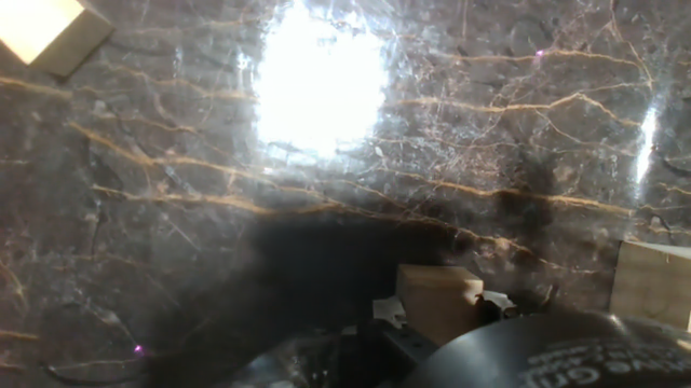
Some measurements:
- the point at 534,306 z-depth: 233 mm.
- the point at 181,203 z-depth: 214 mm.
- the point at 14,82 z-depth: 203 mm.
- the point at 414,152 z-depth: 221 mm.
